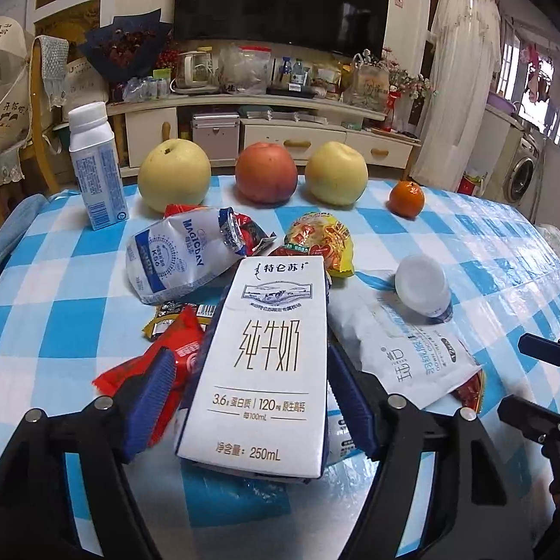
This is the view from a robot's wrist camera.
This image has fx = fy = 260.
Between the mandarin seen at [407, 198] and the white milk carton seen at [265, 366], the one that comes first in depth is the white milk carton.
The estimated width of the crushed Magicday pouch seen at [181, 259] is two inches.
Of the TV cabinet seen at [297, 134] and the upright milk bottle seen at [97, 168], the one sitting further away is the TV cabinet.
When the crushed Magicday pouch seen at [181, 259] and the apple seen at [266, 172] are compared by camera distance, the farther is the apple.
